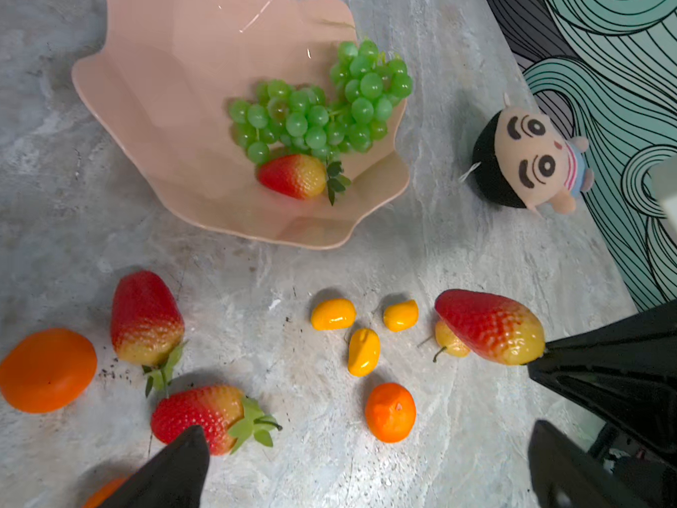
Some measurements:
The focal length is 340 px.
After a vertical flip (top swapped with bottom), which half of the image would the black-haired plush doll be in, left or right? Right.
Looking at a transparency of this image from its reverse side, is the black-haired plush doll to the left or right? Left.
